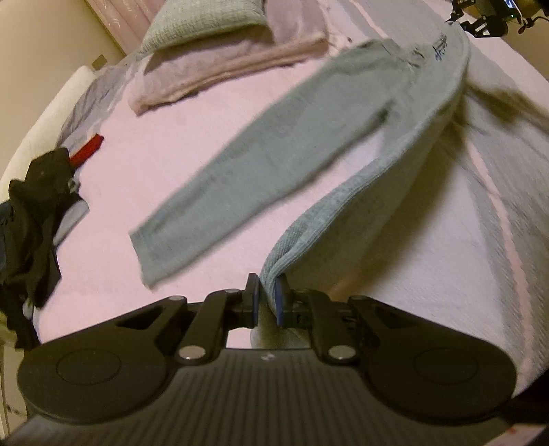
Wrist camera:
how far apart the grey-green knit pillow near (202, 24) and the folded pink blanket near (219, 65)
[a] 83 mm
[b] 152 mm
[c] 46 mm
[d] 277 mm
Answer: [b] 152 mm
Quick one: depth of the grey-green knit pillow near (202, 24)?
[a] 945 mm
[b] 557 mm
[c] 1604 mm
Answer: [b] 557 mm
Give me the range from the camera to the folded pink blanket near (219, 65).
[a] 637 mm
[b] 979 mm
[c] 1504 mm
Answer: [a] 637 mm
